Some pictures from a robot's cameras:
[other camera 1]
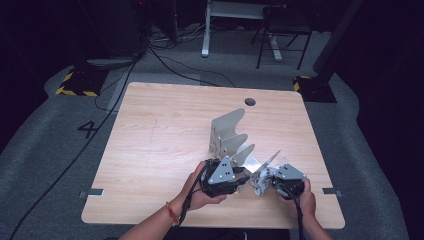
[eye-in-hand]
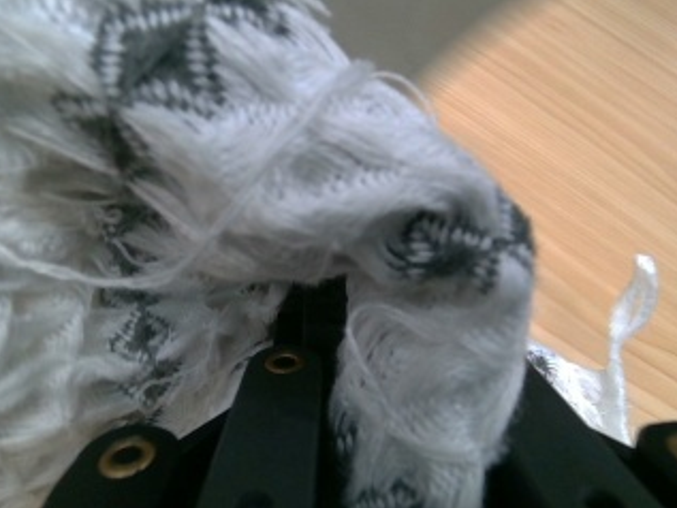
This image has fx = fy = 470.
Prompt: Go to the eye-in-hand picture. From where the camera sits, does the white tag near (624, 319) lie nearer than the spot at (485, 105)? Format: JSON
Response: {"result": true}

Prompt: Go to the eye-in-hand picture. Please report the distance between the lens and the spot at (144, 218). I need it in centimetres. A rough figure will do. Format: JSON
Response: {"result_cm": 7}

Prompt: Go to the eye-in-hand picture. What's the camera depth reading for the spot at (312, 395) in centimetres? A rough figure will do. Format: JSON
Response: {"result_cm": 7}

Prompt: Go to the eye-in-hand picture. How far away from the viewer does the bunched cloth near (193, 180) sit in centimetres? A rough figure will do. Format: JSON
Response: {"result_cm": 6}

